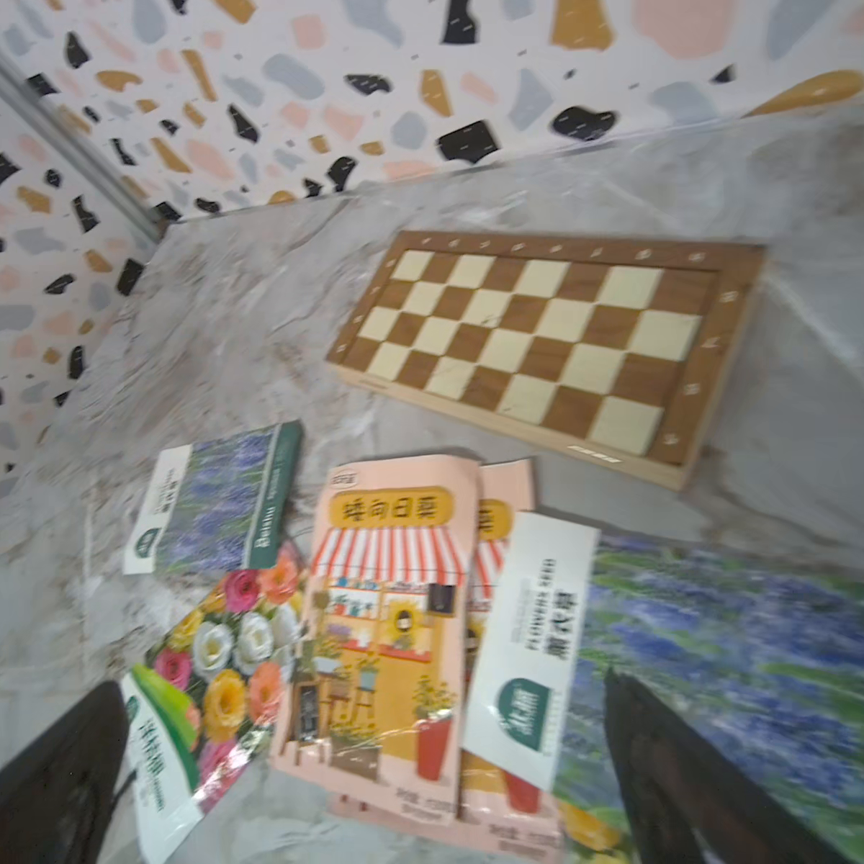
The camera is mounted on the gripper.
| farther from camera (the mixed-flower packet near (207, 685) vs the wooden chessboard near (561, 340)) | mixed-flower packet |
